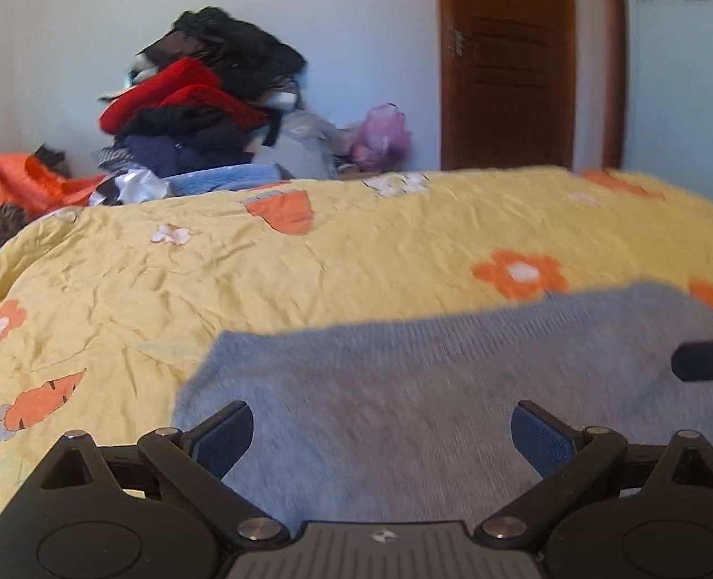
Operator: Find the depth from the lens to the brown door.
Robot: 2.01 m
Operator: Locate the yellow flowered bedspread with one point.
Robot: x=221, y=280
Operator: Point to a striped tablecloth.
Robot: Can't see any striped tablecloth
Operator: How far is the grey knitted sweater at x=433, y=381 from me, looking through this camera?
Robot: 0.25 m
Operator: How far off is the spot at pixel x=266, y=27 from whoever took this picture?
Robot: 1.89 m
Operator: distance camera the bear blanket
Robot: Not in frame
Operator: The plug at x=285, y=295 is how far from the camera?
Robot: Plug not visible
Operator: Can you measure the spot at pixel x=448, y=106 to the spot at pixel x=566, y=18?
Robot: 1.02 m
